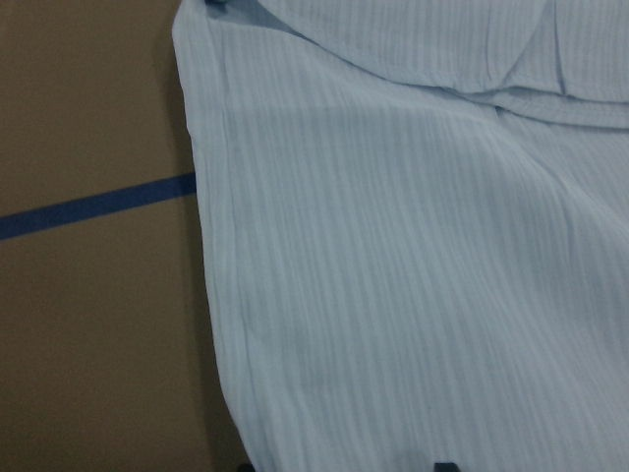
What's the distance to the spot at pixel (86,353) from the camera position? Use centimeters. Somewhere near 16.9 centimeters.
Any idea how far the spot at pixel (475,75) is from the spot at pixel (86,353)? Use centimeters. Close to 21.8 centimeters.
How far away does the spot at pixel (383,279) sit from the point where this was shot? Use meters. It's roughly 0.188 meters from the lens.
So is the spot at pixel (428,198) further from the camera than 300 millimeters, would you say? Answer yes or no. No.
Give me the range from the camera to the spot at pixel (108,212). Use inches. 7.4 inches or so.
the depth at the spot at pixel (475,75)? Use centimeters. About 23.4 centimeters from the camera.
